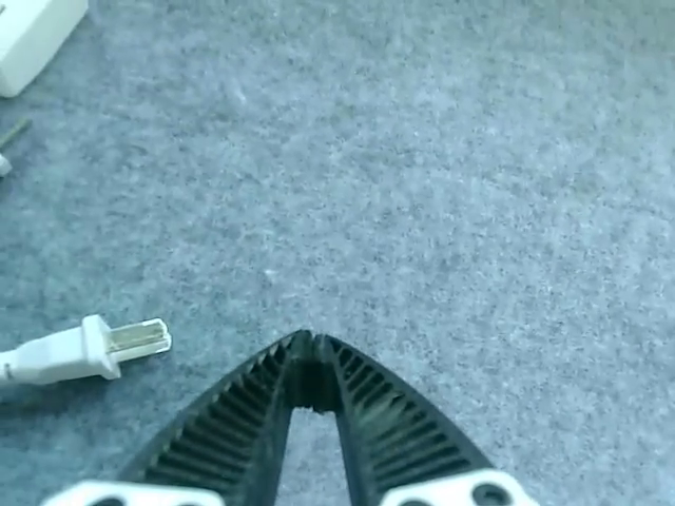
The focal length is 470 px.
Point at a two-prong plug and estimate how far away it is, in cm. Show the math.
Location: (90, 351)
Edge pixels: (83, 319), (87, 376)
Size in pixels = sqrt((87 - 83)^2 + (376 - 319)^2) = 57 px
Physical size ≈ 1.6 cm
Depth = focal length * physical size / size in pixels = 470 * 1.6 / 57 = 13.2 cm
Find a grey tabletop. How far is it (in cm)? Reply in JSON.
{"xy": [475, 158], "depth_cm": 19.0}
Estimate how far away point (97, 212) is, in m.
0.15
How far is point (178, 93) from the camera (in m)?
0.17
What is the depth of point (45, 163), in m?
0.15
